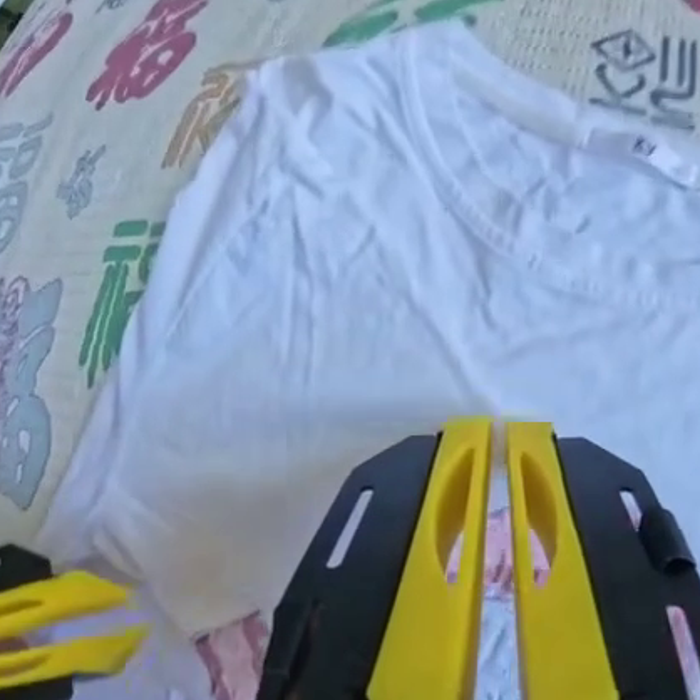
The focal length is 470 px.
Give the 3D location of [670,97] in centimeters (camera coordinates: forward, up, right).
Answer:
(16.5, 12.2, 13.1)

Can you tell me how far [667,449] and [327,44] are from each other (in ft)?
0.872

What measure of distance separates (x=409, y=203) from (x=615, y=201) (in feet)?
0.281

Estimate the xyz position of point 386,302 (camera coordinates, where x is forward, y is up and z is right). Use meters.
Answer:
(0.195, 0.020, 0.014)

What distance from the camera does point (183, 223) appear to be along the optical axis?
25.4 cm

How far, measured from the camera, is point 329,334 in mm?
204

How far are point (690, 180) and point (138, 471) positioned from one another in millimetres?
294

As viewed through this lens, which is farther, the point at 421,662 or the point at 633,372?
the point at 633,372

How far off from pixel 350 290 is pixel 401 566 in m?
0.142

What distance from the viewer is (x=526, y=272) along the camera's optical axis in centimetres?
17.4

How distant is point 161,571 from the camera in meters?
0.224

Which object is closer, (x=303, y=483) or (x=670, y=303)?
(x=670, y=303)

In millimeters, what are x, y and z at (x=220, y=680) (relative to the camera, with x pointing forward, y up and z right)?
(201, -157, -77)

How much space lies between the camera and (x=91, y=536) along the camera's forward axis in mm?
253

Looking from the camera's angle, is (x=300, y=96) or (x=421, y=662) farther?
(x=300, y=96)

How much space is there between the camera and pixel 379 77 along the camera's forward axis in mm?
213

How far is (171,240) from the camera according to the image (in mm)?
256

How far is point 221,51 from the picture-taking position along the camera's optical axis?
0.280 meters

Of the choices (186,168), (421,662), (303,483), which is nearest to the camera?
(421,662)

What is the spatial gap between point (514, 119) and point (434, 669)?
0.207 metres

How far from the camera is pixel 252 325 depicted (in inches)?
8.71

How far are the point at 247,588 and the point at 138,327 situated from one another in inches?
5.73

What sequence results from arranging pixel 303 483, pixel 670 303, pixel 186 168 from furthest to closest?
pixel 186 168
pixel 303 483
pixel 670 303
